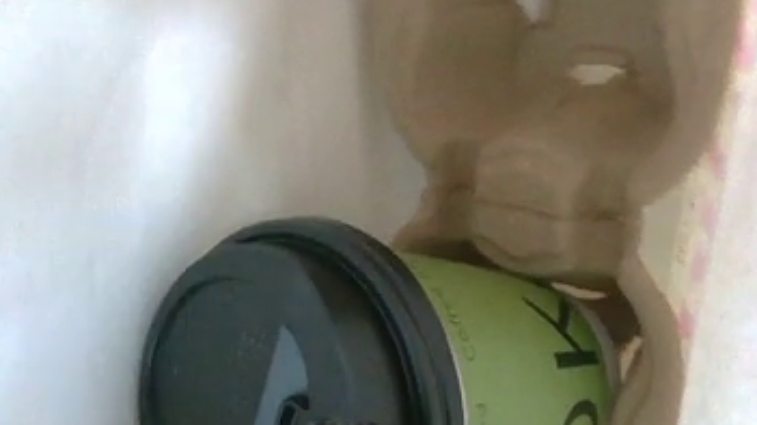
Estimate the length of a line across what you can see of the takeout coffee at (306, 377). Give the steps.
Physical span ≈ 15.2 cm
Edges: (140, 380), (614, 372)
Span in pixels = sqrt((614 - 140)^2 + (380 - 372)^2) = 474 px
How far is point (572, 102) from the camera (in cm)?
26.7
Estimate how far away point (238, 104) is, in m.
0.264
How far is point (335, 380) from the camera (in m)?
0.197
